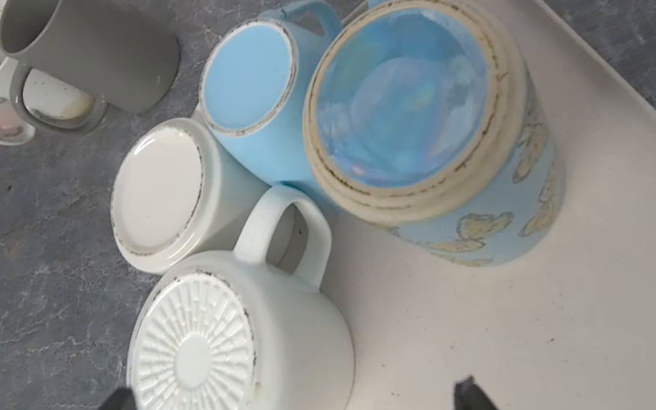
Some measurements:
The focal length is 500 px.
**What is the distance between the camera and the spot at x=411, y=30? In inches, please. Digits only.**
7.1

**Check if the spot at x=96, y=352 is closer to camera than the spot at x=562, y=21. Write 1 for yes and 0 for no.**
0

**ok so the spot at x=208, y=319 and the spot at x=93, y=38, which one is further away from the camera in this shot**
spot at x=93, y=38

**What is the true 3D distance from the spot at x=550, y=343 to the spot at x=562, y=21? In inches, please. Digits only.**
5.9

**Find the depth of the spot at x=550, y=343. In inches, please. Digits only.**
9.7

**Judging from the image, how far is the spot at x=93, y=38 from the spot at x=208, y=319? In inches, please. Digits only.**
9.1

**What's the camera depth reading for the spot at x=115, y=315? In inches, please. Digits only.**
15.3

